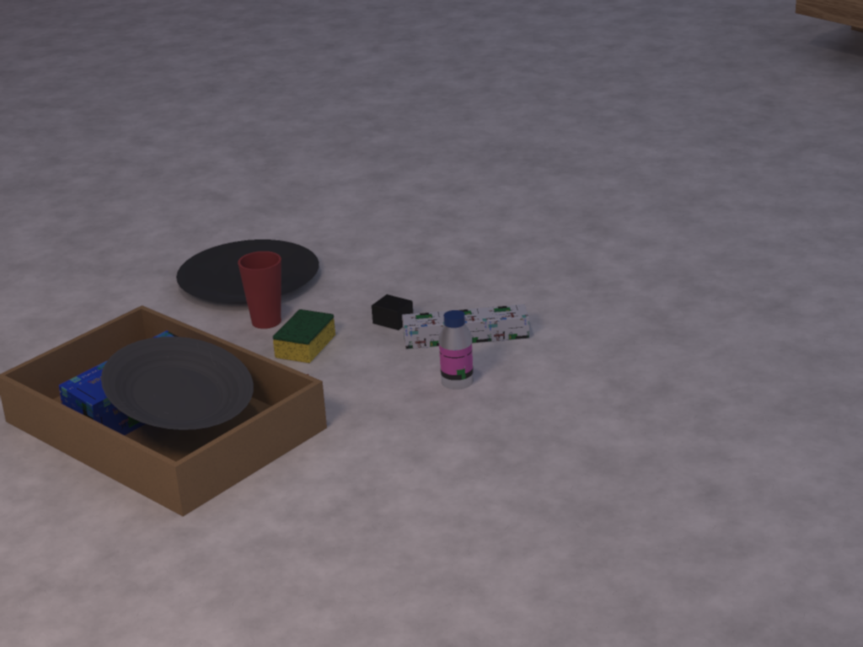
The bottle @ 456,351 appears at a camera distance of 2.13 m.
The distance between the lens and the cup @ 262,287 is 2.31 m.
The range from the camera to the block @ 391,311 is 2.31 m.
The depth of the point at 293,233 is 2.65 m.
Looking through the camera, the plate @ 222,271 is about 2.53 m away.
The vector from the cup @ 262,287 to the block @ 391,311 has a length of 0.20 m.
The estimated depth of the point at 471,440 from the camera is 2.04 m.
